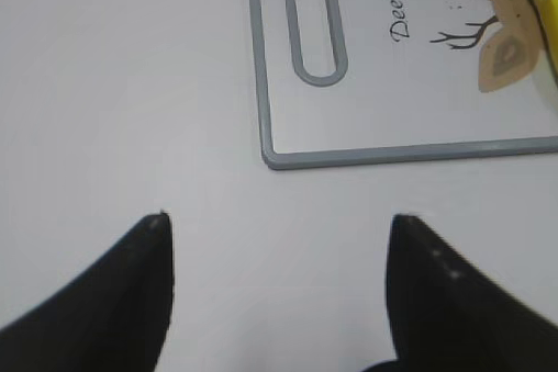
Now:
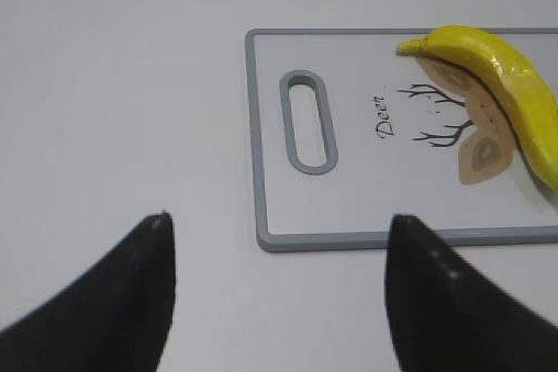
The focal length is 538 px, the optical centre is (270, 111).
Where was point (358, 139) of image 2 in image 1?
[370, 43]
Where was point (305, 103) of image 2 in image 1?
[313, 1]
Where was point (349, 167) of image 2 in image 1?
[360, 76]
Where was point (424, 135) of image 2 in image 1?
[443, 36]
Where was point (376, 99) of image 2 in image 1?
out of view
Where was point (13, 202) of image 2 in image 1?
[6, 123]
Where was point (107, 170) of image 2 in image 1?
[100, 85]
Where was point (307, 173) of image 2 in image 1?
[313, 85]
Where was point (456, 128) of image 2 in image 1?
[478, 26]
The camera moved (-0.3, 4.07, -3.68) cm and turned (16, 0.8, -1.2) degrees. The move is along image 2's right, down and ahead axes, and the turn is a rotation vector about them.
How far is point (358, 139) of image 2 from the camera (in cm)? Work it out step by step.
Same point in image 1: (370, 43)
Lens distortion: small
With the camera's turn undone = (370, 43) rotated by (-16, -0.8, 1.2) degrees = (362, 196)
Parallax in y = 196 - 139 = 57 px
Pixels from centre = 196 - 111 = 85 px
Depth = (focal length × move down - pixels from centre × move ahead) / parallax = (538 × 4.07 - 85 × (-3.68)) / 57 = (2189.66 - (-312.8)) / 57 = 2502.46 / 57 = 43.9 cm
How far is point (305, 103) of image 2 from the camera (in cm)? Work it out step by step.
Same point in image 1: (313, 1)
Lens distortion: small
With the camera's turn undone = (313, 1) rotated by (-16, -0.8, 1.2) degrees = (305, 154)
Parallax in y = 154 - 103 = 51 px
Pixels from centre = 154 - 111 = 43 px
Depth = (focal length × move down - pixels from centre × move ahead) / parallax = (538 × 4.07 - 43 × (-3.68)) / 51 = (2189.66 - (-158.24)) / 51 = 2347.9 / 51 = 46.0 cm
